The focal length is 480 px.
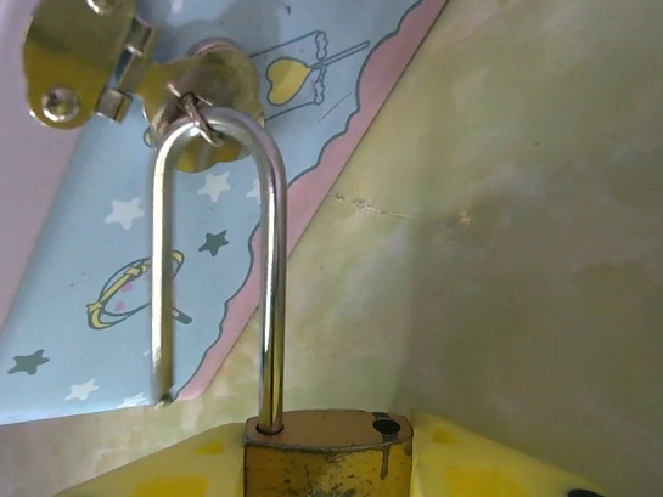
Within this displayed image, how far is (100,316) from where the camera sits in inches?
3.69

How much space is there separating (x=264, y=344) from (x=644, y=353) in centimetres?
6.1

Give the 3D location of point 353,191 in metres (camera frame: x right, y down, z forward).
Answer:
(0.005, -0.014, 0.114)

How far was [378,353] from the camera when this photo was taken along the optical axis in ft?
0.34

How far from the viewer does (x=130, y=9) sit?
61mm

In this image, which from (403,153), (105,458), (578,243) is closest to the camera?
(578,243)

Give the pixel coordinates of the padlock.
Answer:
(325, 496)

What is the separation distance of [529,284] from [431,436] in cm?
3.3

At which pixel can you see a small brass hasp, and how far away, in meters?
[76,54], 0.060 meters

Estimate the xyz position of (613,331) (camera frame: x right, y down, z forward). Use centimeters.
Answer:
(4.7, 1.4, 7.9)

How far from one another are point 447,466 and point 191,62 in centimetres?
7.2

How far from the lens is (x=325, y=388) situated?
0.364 feet

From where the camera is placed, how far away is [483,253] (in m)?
0.09

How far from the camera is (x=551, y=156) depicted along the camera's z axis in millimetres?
89

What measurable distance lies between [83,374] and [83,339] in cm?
1.1

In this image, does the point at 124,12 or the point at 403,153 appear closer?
the point at 124,12

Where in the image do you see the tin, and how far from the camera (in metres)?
(215, 186), 0.092 metres

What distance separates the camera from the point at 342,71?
9.8 centimetres

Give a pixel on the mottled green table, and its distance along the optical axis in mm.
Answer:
(531,210), 90 mm

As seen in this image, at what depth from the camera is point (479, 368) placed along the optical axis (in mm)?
91

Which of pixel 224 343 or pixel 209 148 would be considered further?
pixel 224 343
